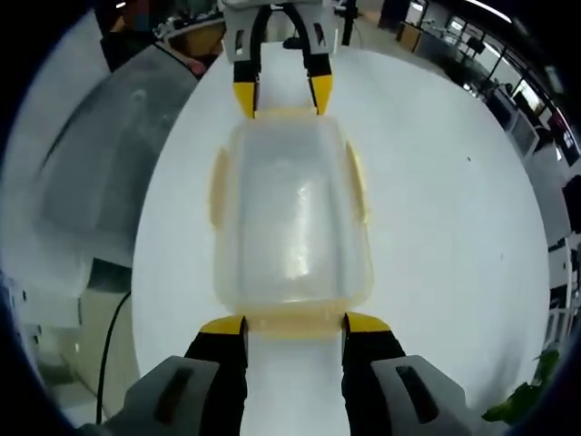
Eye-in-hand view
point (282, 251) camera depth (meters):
0.17
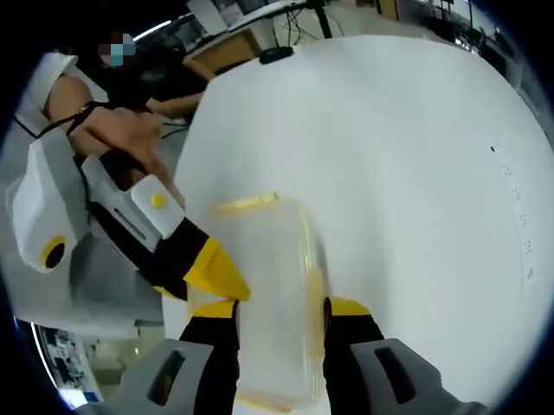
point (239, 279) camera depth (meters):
0.11
